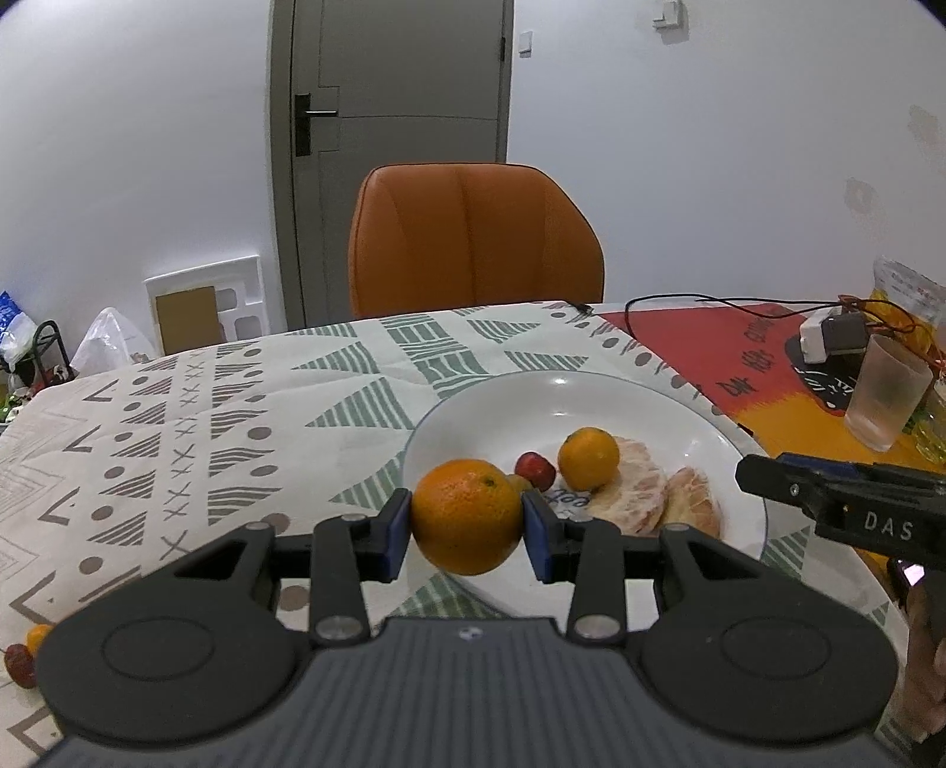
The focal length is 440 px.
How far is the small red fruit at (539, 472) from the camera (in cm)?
26.2
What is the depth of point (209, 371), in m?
0.366
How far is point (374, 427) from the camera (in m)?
0.305
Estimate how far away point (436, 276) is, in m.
0.704
